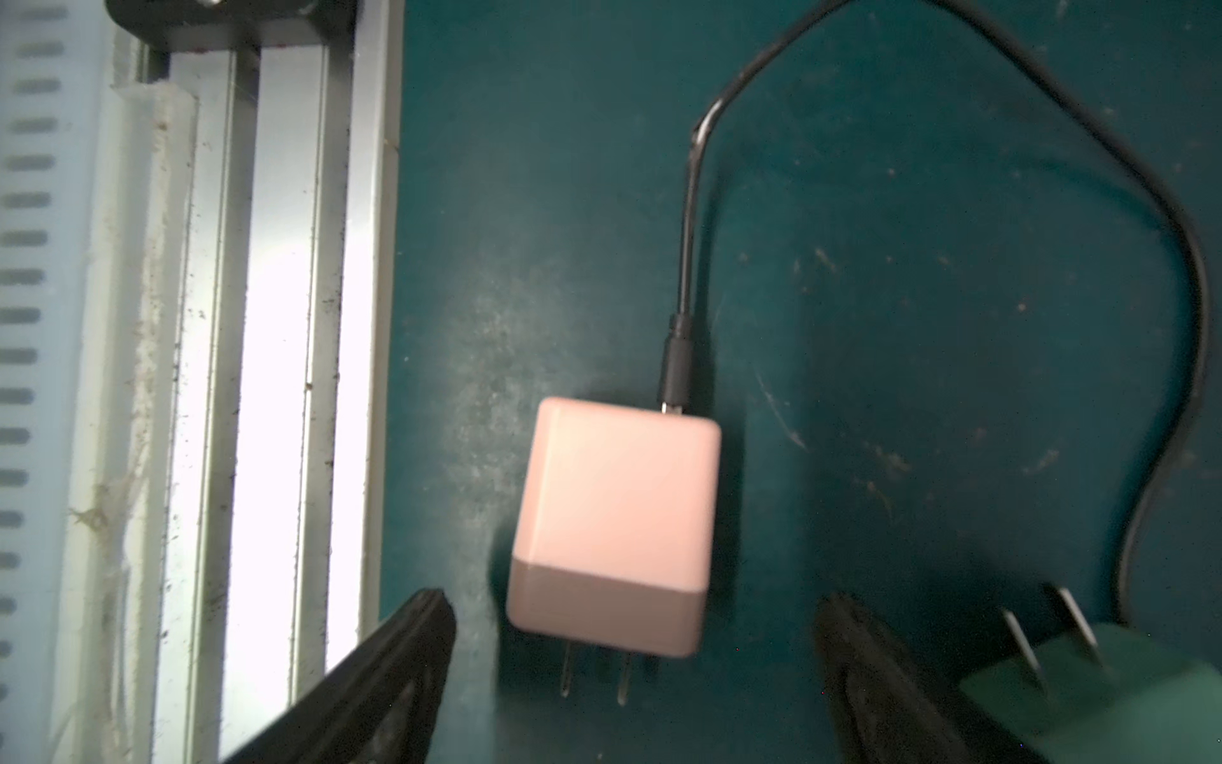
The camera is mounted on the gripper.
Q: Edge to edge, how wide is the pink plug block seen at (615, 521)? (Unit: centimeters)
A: Around 4.1 centimeters across.
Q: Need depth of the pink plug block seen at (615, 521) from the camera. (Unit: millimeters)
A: Depth: 88 millimeters.
